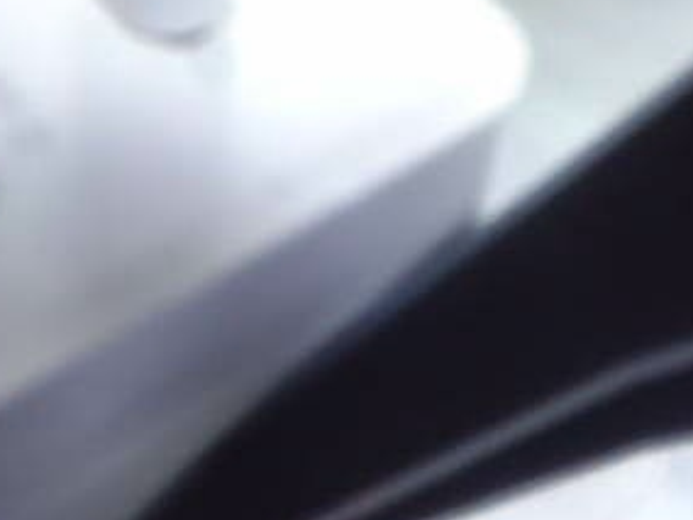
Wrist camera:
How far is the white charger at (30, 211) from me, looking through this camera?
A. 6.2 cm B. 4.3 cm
B. 4.3 cm
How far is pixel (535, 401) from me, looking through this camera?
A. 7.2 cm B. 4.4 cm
B. 4.4 cm
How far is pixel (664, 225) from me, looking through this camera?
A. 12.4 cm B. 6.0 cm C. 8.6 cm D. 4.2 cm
D. 4.2 cm
